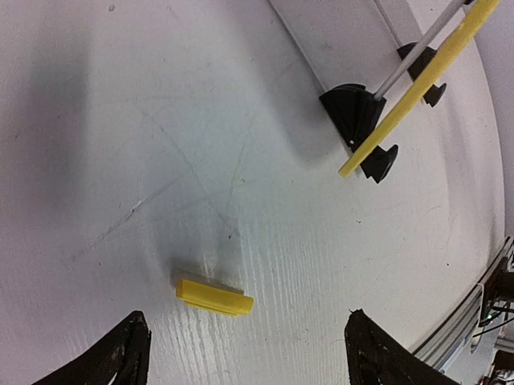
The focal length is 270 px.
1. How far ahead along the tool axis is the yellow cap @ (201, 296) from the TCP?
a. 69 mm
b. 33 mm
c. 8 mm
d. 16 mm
b
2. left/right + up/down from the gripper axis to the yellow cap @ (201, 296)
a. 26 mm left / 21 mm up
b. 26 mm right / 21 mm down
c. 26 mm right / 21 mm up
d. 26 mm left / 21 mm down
d
